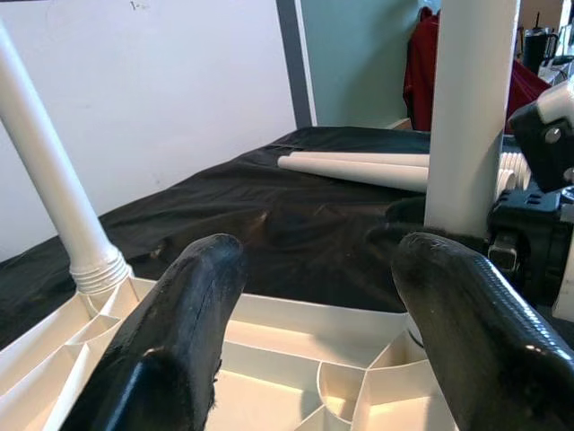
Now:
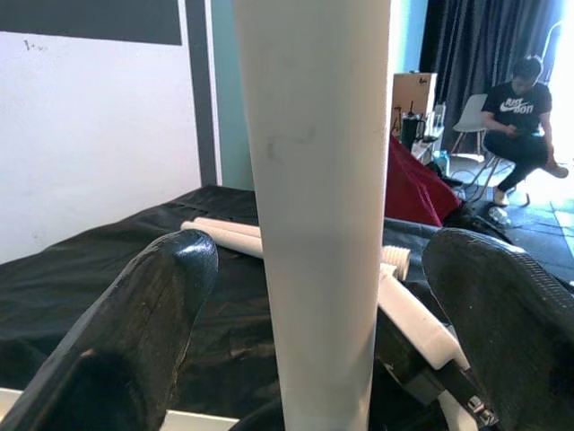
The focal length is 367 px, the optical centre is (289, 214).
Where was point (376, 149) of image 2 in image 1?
moved
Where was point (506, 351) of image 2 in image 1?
on the gripper
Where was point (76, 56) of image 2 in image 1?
[172, 9]
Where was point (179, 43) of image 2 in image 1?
out of view
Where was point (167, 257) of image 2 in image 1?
on the gripper
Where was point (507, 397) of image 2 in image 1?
on the gripper
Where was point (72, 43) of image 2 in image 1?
out of view
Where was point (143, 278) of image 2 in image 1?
on the gripper
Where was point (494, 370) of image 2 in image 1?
on the gripper
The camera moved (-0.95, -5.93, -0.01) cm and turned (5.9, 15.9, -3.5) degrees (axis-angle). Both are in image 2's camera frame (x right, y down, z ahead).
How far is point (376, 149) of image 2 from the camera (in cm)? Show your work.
Same point in image 1: it moved, so can't triangulate
Estimated depth: about 7.8 cm
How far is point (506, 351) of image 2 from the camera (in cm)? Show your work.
Same point in image 1: it moves with the camera, so can't triangulate
Estimated depth: about 6.9 cm
